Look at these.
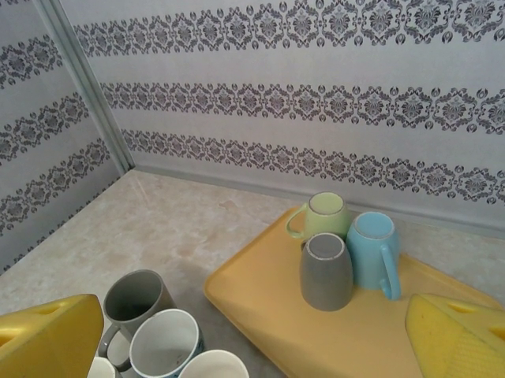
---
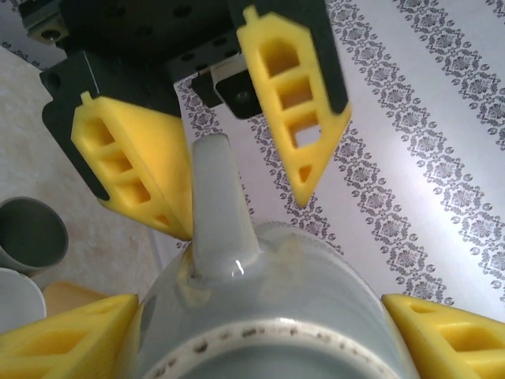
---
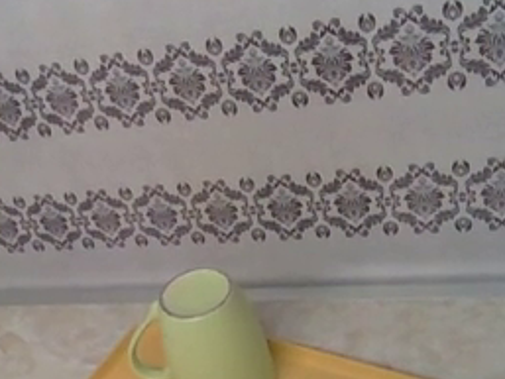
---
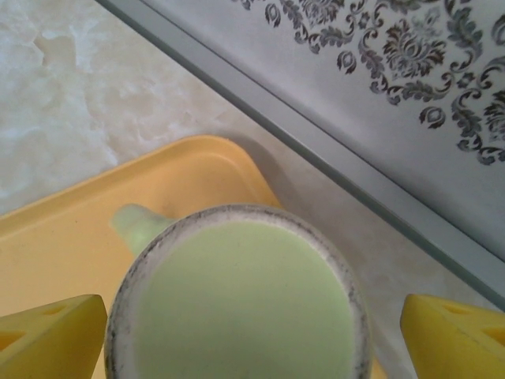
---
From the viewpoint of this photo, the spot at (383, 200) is 21 centimetres away.
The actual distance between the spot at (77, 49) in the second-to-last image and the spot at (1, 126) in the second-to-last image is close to 12 centimetres.
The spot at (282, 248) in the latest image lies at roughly 7 centimetres from the camera.
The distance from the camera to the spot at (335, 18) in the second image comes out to 72 centimetres.
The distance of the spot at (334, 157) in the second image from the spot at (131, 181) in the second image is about 58 centimetres.
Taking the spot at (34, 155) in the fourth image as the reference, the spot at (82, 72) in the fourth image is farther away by 3 centimetres.
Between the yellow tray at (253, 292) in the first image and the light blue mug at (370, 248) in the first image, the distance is 20 centimetres.
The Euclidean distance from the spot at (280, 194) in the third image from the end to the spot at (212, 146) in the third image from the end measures 58 centimetres.
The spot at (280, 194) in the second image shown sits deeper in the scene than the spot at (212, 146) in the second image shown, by 58 centimetres.
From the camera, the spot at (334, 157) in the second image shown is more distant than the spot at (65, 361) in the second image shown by 59 centimetres.
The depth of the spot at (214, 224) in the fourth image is 8 centimetres.
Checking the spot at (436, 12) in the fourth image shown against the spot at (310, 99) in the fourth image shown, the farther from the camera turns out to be the spot at (310, 99) in the fourth image shown.
